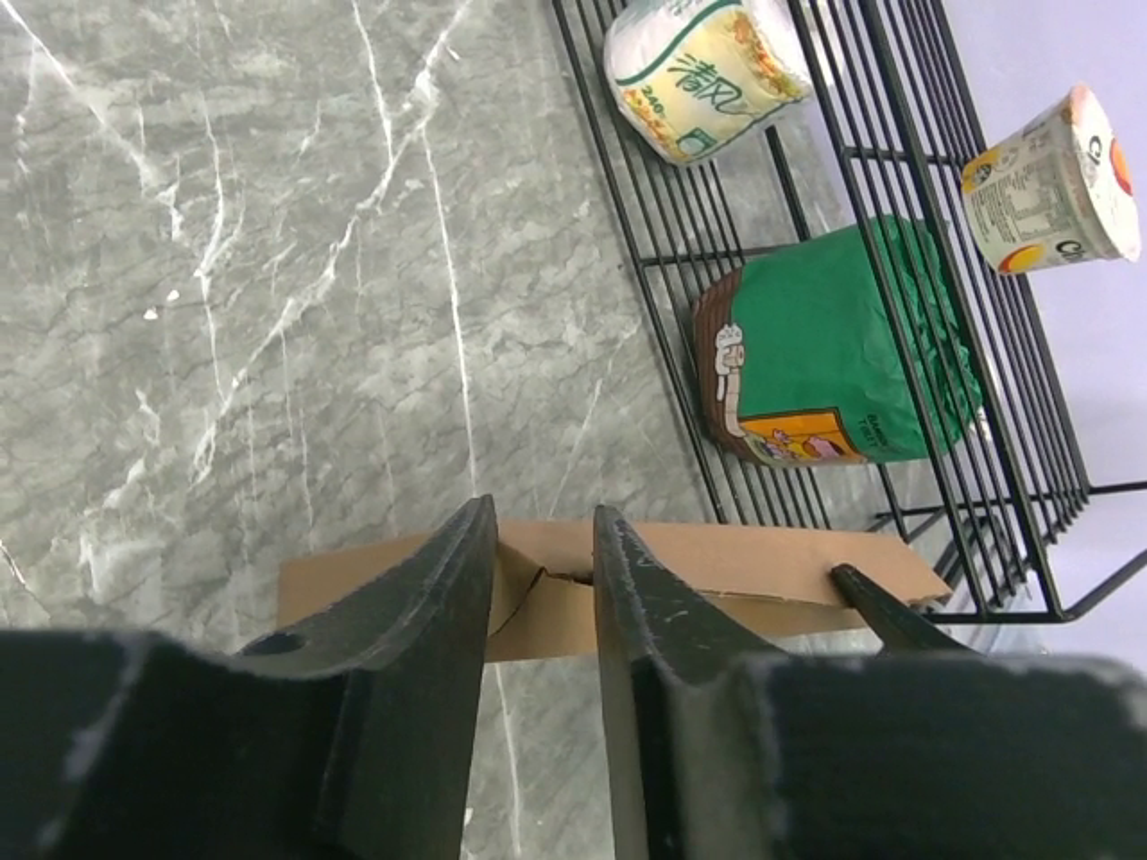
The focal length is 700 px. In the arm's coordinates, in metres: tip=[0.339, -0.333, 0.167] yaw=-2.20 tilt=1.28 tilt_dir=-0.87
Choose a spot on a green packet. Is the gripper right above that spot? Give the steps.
Green packet: at (798, 359)
Spot straight below the gripper: (305, 576)
Offset right in the image ≈ 0.196 m
Offset up in the image ≈ 0.116 m
Image right, in the arm's axes = (cos(yaw), sin(yaw)) = (cos(-2.20), sin(-2.20)) = (-0.589, -0.808)
Image up, in the arm's axes = (-sin(yaw), cos(yaw)) = (0.808, -0.589)
Move = offset right * image right + offset up * image up = 0.196 * (-0.589, -0.808) + 0.116 * (0.808, -0.589) = (-0.022, -0.227) m
Target = tip + move = (0.339, -0.333) + (-0.022, -0.227) = (0.317, -0.560) m
Distance to move = sqrt((-0.022)^2 + (-0.227)^2) = 0.228 m
Lined up (within 0.02 m)? 0.228 >= 0.02, so no
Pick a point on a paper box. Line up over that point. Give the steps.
Paper box: at (766, 574)
Spot straight below the gripper: (305, 576)
Offset right in the image ≈ 0.083 m
Offset up in the image ≈ -0.004 m
Image right, in the arm's axes = (cos(yaw), sin(yaw)) = (cos(-2.20), sin(-2.20)) = (-0.589, -0.808)
Image up, in the arm's axes = (-sin(yaw), cos(yaw)) = (0.808, -0.589)
Move = offset right * image right + offset up * image up = 0.083 * (-0.589, -0.808) + (-0.004) * (0.808, -0.589) = (-0.052, -0.065) m
Target = tip + move = (0.339, -0.333) + (-0.052, -0.065) = (0.287, -0.398) m
Distance to move = sqrt((-0.052)^2 + (-0.065)^2) = 0.083 m
Lined up before the move (within 0.02 m)? 0.083 >= 0.02, so no
